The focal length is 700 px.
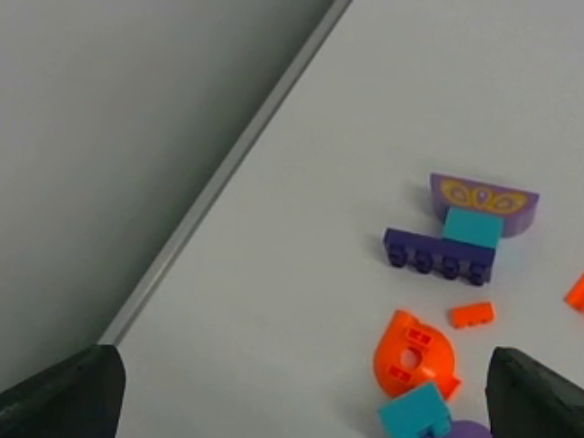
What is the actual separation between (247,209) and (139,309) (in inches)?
3.81

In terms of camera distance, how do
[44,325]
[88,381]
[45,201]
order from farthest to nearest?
1. [44,325]
2. [45,201]
3. [88,381]

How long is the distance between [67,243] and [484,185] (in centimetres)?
29.0

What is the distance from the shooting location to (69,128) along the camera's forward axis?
0.463 meters

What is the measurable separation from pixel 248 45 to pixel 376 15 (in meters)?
0.116

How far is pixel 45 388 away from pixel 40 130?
1.170ft

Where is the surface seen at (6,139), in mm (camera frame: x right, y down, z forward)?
(-168, -46, 427)

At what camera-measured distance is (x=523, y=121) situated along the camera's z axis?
44.9cm

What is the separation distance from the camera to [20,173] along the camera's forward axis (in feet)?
1.463

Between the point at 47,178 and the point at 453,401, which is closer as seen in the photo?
the point at 453,401

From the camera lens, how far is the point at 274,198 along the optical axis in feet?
1.537

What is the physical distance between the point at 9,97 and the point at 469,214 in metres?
0.271

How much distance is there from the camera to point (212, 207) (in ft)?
1.570

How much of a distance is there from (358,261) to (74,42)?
21.6cm

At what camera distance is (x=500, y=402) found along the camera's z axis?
13.4 cm

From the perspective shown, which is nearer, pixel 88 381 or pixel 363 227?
pixel 88 381

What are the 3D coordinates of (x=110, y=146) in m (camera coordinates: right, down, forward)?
(-0.125, -0.050, 0.501)

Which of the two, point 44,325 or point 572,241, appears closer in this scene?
point 572,241

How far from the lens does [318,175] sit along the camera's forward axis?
0.468m

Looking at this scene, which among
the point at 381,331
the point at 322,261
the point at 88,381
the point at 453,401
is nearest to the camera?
the point at 88,381

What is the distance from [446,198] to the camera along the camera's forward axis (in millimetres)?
404

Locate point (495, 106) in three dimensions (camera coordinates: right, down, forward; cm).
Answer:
(13.2, -7.3, 45.8)

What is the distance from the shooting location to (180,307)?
0.452 metres
